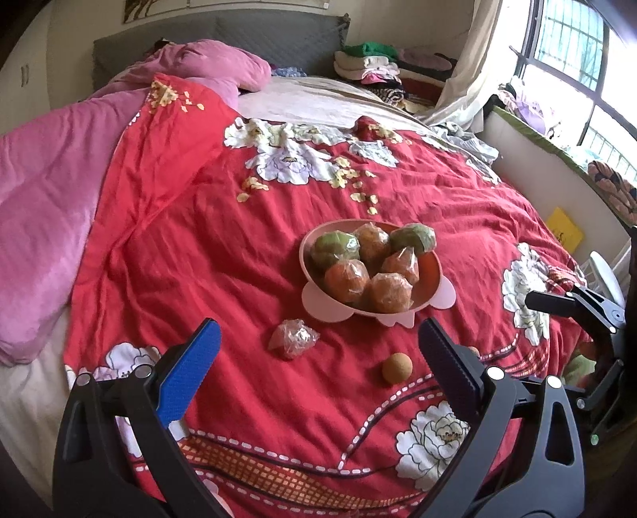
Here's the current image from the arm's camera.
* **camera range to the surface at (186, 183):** 12.7 inches
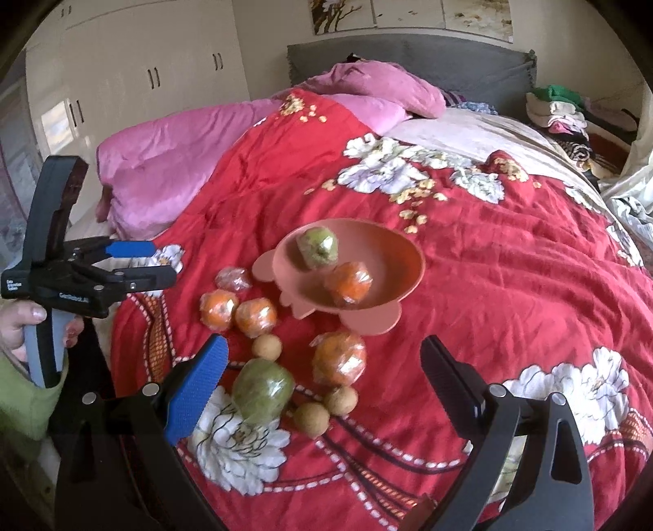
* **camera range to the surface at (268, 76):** 79.6 inches
